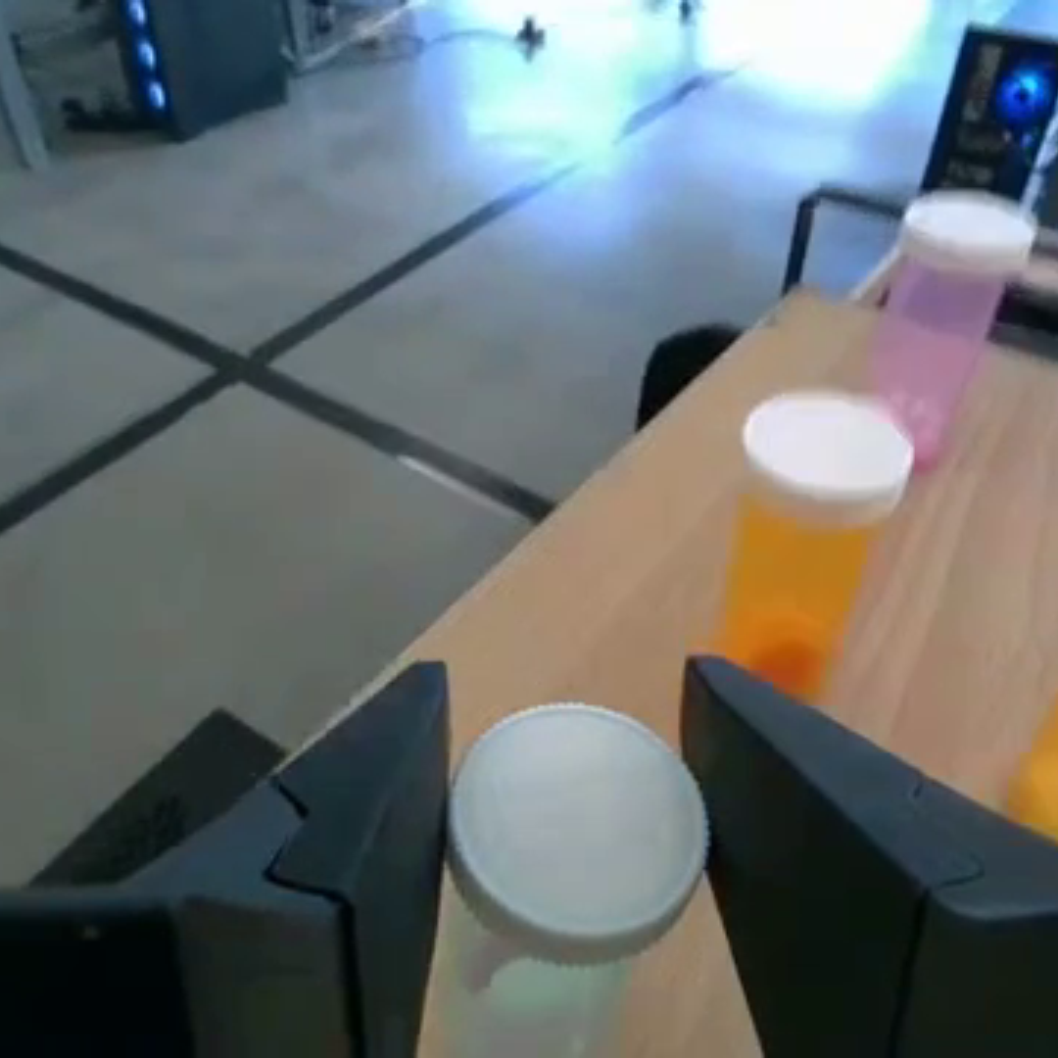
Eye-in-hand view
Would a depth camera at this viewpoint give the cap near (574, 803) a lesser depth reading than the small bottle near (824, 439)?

Yes.

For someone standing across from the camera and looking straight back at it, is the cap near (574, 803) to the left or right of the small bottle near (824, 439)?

Right.

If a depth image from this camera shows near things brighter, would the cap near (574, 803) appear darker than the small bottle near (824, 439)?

No.

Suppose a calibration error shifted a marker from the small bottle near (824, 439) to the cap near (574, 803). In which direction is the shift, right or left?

Left.

